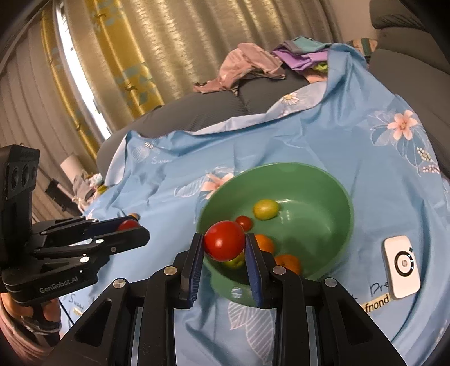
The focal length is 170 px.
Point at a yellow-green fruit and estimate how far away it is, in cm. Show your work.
Location: (264, 209)
Edge pixels: (252, 209), (278, 209)
Size in pixels = 278 − 252 = 26 px
True size ≈ 4.4 cm
Depth = focal length × true size / size in pixels = 170 × 4.4 / 26 = 28.8 cm
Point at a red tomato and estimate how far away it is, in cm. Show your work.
Location: (225, 238)
Edge pixels: (224, 220), (224, 261)
Size in pixels = 261 − 220 = 41 px
True size ≈ 2.7 cm
Depth = focal length × true size / size in pixels = 170 × 2.7 / 41 = 11.2 cm
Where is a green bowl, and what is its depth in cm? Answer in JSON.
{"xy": [311, 228], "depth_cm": 24.1}
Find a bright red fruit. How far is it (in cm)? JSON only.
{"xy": [128, 224], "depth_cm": 14.8}
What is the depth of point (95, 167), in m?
1.154
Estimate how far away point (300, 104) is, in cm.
48.1
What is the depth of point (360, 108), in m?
0.395
